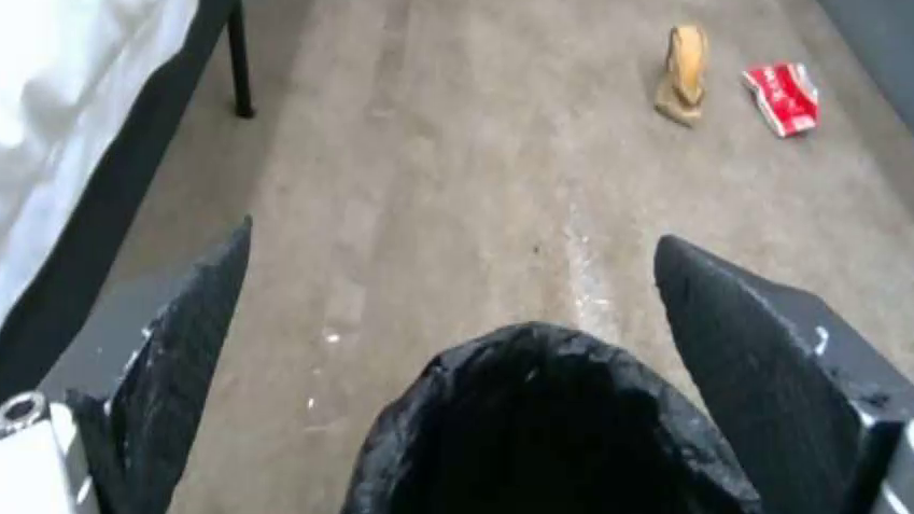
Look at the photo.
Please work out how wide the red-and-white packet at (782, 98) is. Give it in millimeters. ~124 mm.
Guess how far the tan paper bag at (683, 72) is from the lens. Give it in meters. ~0.997 m.
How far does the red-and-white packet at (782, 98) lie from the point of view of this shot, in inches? ~42.2 in.
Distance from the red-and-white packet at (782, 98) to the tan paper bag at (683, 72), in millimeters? ~254 mm.
